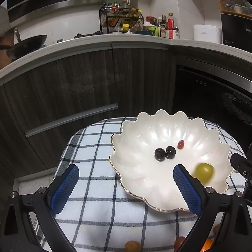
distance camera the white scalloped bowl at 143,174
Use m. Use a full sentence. In camera coordinates, the white scalloped bowl at 143,174 has a depth of 0.246m.
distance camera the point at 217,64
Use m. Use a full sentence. In camera coordinates, the point at 217,64 has a depth of 0.387m.
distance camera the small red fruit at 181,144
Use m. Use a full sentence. In camera coordinates, the small red fruit at 181,144 has a depth of 0.296m.
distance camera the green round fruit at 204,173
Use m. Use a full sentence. In camera coordinates, the green round fruit at 204,173 has a depth of 0.177m.
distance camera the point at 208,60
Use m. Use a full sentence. In camera coordinates, the point at 208,60 has a depth of 0.427m.
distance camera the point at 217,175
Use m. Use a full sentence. In camera coordinates, the point at 217,175 has a depth of 0.191m.
